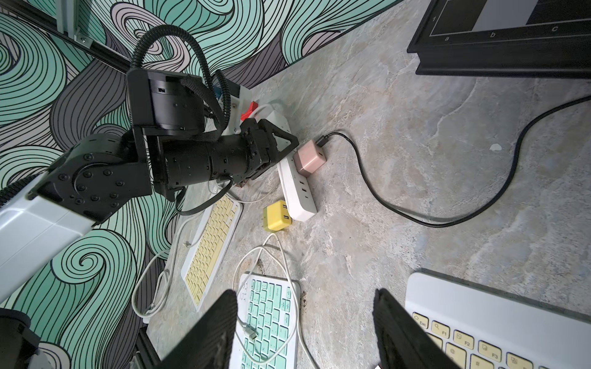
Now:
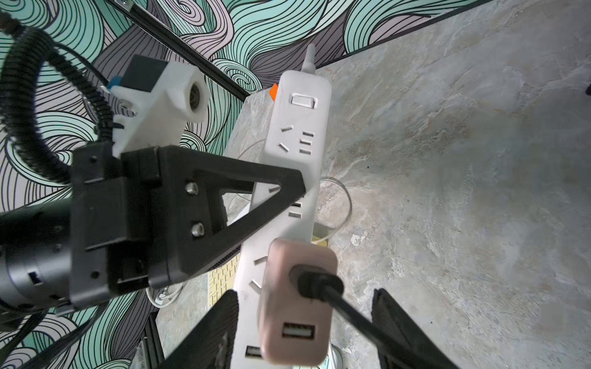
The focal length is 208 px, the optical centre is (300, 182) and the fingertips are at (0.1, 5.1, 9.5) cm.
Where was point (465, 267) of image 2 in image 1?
[365, 195]
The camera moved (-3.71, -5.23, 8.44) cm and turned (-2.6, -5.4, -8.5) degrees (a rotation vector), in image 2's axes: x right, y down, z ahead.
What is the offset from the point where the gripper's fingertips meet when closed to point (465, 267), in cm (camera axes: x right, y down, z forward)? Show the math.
Match in image 1: (365, 195)
Lens distortion: small
Corrected for the turn = (365, 195) rotated by (2.6, 5.4, 8.5) degrees = (385, 197)
Shift in x = 385 − 465 = -80 px
Pixels from centre = 385 − 300 = 85 px
Depth = (focal length × move right − pixels from centre × move ahead) ÷ shift = (208 × (-3.71) − 85 × 8.44) ÷ (-80) = (-771.68 − 717.4) ÷ (-80) = -1489.08 ÷ (-80) = 18.6 cm
Right of the camera ≈ 14.7 cm
Down from the camera ≈ 7.1 cm
Offset = (right, down, depth) − fingertips = (14.7, 7.1, 18.6) − (0.1, 5.1, 9.5) = (14.6, 2.0, 9.1) cm
If I closed now, would that point be between the fingertips? no
